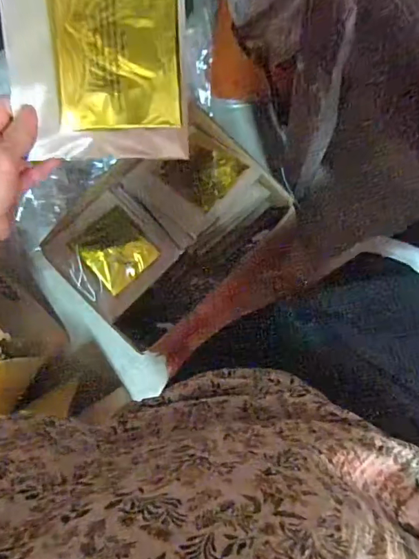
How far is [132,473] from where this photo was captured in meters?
0.219

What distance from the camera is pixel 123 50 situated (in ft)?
1.399

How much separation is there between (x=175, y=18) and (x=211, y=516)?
0.436 meters

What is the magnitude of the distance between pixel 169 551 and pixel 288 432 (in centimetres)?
13.6

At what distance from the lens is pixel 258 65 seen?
0.841m

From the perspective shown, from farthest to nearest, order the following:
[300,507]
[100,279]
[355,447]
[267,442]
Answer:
[100,279]
[355,447]
[267,442]
[300,507]

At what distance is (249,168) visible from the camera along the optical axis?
0.762 metres

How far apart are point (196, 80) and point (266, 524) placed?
1.006 m

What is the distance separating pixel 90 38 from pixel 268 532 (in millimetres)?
425

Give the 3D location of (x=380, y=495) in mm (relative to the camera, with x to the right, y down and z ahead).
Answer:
(115, 147, 282)

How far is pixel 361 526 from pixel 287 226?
1.946 feet

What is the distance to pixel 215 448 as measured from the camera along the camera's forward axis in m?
0.236

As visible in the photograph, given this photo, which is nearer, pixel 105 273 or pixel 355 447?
pixel 355 447

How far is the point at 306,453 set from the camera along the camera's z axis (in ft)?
0.810

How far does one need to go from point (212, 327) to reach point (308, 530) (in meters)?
0.593

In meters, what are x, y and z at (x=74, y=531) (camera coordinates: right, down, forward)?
(-0.056, 0.105, 0.165)

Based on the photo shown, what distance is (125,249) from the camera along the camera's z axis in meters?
0.764

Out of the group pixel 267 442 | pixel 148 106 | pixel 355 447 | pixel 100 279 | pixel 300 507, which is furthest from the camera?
pixel 100 279

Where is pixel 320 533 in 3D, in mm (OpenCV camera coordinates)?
(49, 113, 182)

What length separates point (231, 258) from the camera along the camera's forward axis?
0.767 meters

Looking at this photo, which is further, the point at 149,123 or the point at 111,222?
the point at 111,222

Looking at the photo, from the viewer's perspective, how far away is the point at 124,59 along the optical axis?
0.428 metres

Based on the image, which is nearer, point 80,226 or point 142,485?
point 142,485
